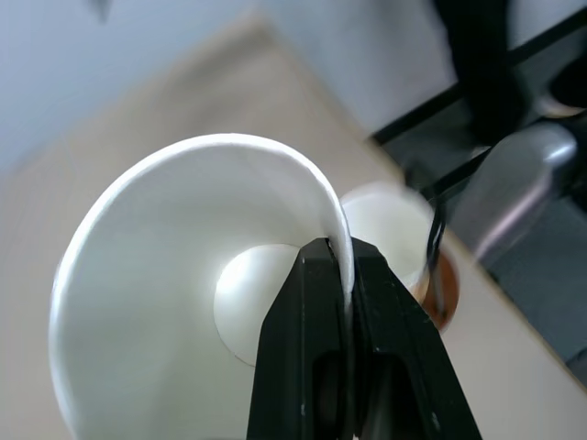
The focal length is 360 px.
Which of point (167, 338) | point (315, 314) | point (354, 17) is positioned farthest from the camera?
point (354, 17)

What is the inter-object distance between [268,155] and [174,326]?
6.9 centimetres

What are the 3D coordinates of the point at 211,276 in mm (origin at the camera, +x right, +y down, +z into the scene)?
(-31, 20, 135)

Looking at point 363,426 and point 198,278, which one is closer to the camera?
point 363,426

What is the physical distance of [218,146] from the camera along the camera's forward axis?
0.076m

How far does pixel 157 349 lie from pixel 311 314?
0.199 ft

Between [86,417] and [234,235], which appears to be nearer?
[86,417]

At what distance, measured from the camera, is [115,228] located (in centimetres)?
8.1

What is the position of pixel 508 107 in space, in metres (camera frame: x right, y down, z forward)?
(0.527, -0.281, 0.874)

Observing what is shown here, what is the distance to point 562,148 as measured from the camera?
0.371 m

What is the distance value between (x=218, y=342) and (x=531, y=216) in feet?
1.369

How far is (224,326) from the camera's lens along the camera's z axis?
0.436ft

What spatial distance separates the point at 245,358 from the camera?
12.8 centimetres

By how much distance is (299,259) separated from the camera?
7.6 centimetres

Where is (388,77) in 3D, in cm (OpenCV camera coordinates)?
(25.0, -38.3, 94.8)

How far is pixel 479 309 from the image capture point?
10.45 inches

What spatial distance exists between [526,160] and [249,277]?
38.1 centimetres

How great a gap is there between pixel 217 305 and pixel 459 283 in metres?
0.211

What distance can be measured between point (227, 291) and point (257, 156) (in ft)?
0.246

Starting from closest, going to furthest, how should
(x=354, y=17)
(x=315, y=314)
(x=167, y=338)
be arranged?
(x=315, y=314) < (x=167, y=338) < (x=354, y=17)

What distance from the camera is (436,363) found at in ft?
0.194

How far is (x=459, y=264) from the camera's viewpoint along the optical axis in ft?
0.929

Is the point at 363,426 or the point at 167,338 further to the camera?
the point at 167,338
